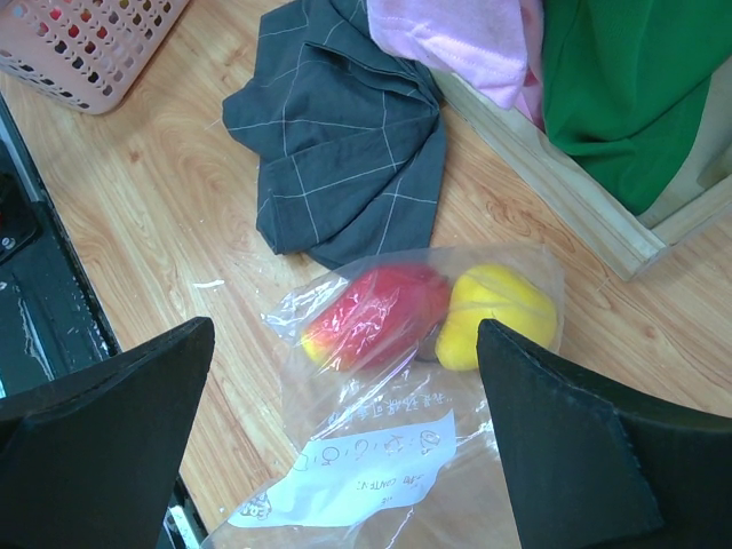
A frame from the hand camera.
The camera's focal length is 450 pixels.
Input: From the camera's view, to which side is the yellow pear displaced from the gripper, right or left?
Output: Right
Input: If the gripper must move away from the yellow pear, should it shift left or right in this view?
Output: Left
